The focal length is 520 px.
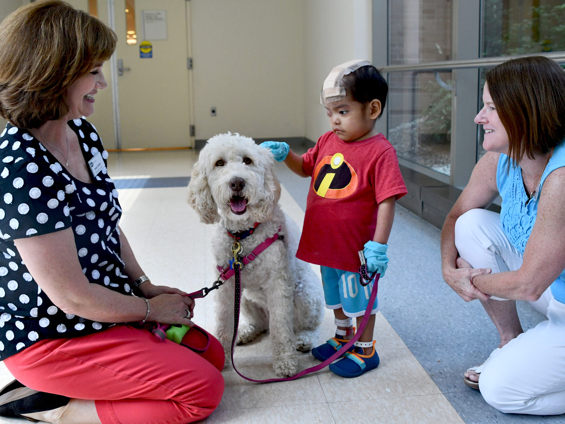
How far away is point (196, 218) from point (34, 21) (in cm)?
271

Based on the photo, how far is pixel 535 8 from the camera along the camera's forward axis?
298 centimetres

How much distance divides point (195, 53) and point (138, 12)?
3.38 ft

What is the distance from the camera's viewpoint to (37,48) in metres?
1.24

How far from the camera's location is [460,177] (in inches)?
141

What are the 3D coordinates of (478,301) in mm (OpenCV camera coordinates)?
(861, 392, 2279)

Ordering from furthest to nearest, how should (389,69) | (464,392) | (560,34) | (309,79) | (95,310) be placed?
1. (309,79)
2. (389,69)
3. (560,34)
4. (464,392)
5. (95,310)

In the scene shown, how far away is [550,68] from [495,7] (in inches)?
91.7

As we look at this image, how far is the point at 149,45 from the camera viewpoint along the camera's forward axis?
8.29 meters

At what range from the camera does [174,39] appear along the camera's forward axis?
8.31 m

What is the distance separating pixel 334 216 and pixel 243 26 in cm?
731

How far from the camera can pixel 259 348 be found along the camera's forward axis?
1993 millimetres

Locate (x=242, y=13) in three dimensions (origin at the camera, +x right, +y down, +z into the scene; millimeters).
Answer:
(-627, -3156, 8315)

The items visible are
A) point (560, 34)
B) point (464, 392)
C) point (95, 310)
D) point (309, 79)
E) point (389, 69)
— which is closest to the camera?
point (95, 310)

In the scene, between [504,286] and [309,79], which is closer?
[504,286]

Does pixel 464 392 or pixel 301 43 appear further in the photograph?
pixel 301 43

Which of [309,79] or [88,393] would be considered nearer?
[88,393]

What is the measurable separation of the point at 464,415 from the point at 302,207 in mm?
2735

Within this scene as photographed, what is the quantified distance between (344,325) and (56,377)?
0.97 metres

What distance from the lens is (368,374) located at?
1759 millimetres

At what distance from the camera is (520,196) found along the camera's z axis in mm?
1505

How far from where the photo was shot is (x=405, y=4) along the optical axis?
4.45 meters

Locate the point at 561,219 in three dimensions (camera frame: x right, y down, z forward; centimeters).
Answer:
(70, 2, 129)
